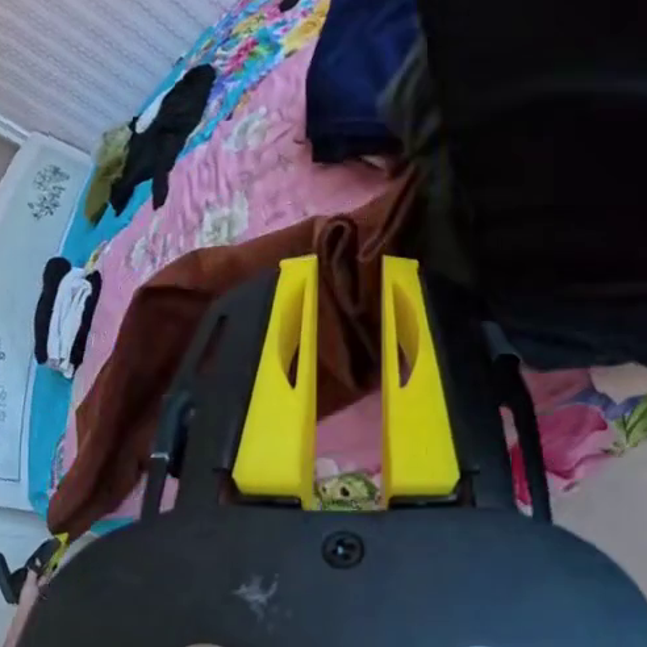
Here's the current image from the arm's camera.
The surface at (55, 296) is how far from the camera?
95.5cm

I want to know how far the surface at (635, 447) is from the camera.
22.3cm

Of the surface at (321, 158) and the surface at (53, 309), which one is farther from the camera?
The surface at (53, 309)

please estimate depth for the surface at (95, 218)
130.6cm

